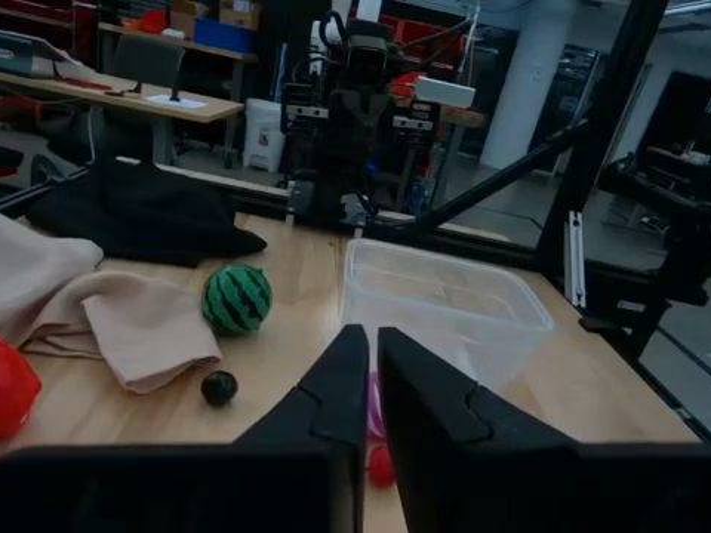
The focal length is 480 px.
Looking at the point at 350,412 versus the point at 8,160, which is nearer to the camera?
the point at 350,412

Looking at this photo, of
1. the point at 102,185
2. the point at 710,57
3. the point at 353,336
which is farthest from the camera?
the point at 710,57

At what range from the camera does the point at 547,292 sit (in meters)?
0.738

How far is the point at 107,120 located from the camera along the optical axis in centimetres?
233.7

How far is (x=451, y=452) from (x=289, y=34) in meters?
3.840

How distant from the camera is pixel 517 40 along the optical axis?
443.6 cm

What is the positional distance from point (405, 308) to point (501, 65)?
15.458 feet

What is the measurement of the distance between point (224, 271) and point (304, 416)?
1.226 feet

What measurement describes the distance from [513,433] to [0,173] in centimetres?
288.4

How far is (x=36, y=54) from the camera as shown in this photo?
201.1cm

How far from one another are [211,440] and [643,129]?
5.364 meters

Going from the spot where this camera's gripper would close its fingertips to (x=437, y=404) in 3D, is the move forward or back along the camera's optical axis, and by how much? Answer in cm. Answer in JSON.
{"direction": "back", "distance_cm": 4.0}

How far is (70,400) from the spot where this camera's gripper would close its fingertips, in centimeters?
28.1

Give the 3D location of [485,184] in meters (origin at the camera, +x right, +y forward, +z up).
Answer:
(0.203, 0.770, 0.130)

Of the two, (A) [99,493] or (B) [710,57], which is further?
(B) [710,57]

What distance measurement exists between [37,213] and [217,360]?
1.136 ft

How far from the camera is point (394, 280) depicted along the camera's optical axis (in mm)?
492

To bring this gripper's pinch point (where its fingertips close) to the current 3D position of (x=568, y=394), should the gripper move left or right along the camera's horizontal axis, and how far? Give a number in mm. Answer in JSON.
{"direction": "right", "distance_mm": 201}

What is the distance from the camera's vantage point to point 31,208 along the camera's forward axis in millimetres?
551

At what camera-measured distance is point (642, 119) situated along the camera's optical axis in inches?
182.82

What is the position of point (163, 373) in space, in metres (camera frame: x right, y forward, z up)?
(-0.137, 0.333, -0.076)

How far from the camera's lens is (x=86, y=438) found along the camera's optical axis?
0.280m

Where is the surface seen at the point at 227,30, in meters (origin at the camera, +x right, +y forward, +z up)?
(-0.933, 3.431, 1.714)

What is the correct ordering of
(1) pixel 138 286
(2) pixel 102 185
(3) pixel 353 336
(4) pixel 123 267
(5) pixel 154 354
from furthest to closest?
(2) pixel 102 185 > (4) pixel 123 267 > (1) pixel 138 286 > (5) pixel 154 354 > (3) pixel 353 336

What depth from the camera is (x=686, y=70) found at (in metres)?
4.423

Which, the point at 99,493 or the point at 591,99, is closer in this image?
the point at 99,493

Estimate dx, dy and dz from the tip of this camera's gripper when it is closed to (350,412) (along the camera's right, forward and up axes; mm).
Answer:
(-5, -43, 0)
